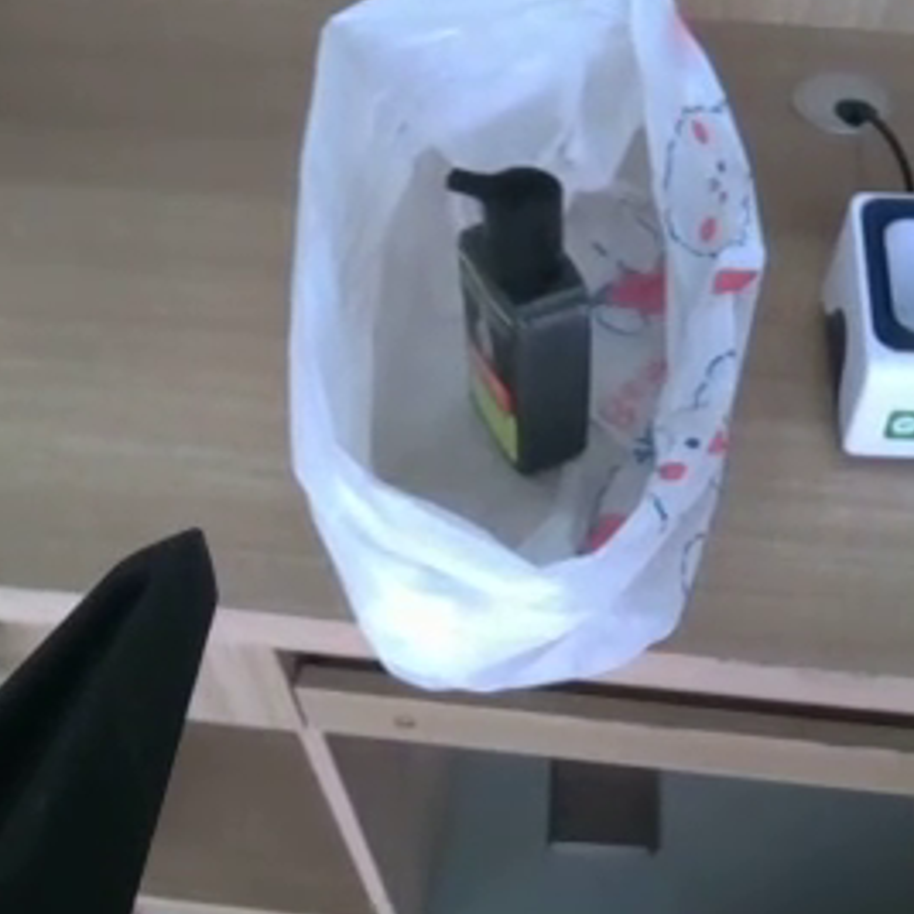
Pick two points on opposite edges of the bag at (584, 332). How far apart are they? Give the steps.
Physical size ~ 18.7 cm
Edge pixels: (292, 332), (747, 332)
Apparent size = 747 - 292 = 455 px
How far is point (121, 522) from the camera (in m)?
0.514
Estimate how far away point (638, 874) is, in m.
1.170
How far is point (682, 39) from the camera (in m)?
0.511
